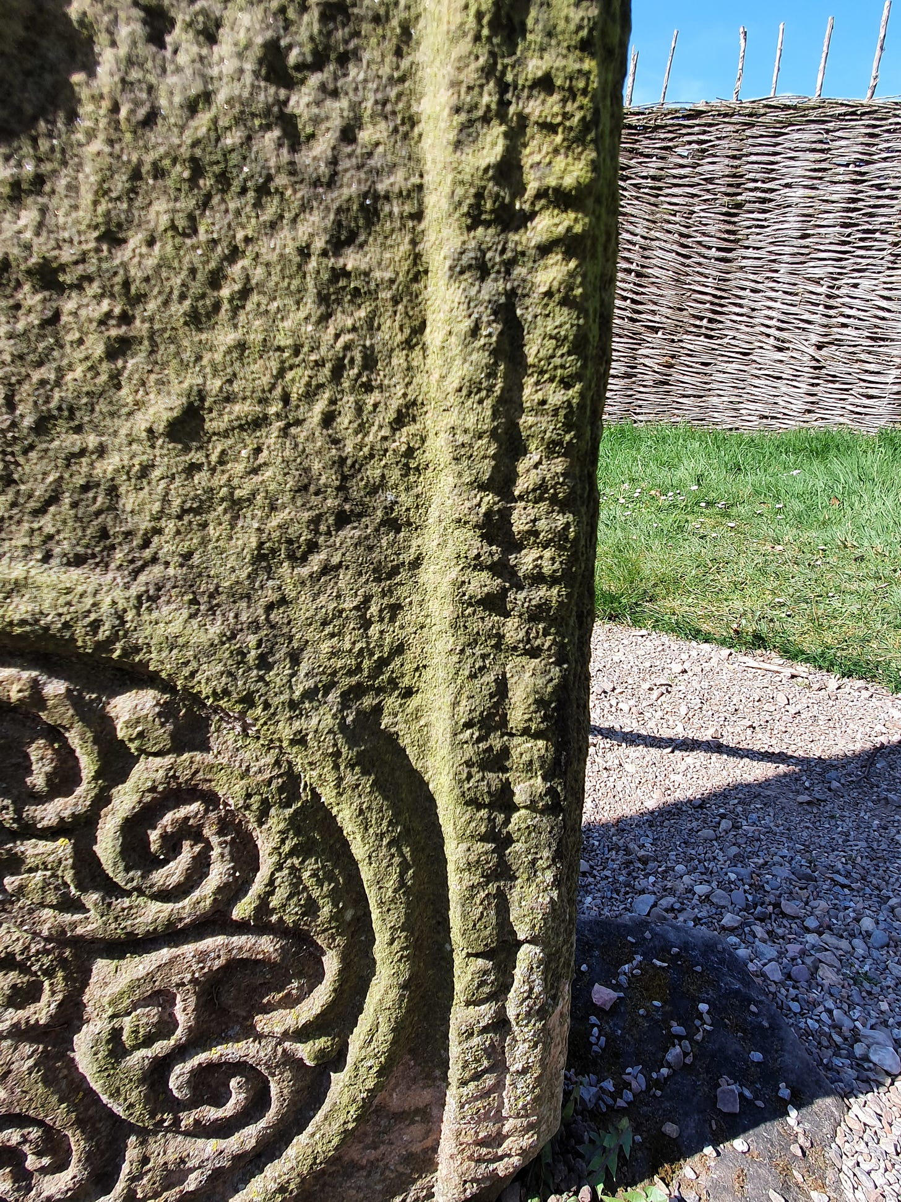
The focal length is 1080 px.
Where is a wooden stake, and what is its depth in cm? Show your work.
Pixel: (824, 58)
Endpoints: (817, 99), (832, 17)
Size in pixels = sqrt((832 - 817)^2 + (99 - 17)^2) = 83 px
Physical size: about 38.0 cm
Distance from the camera = focal length * physical size / size in pixels = 1080 * 38.0 / 83 = 494.5 cm
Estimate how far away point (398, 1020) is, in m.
1.874
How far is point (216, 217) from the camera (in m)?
1.720
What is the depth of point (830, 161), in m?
4.684
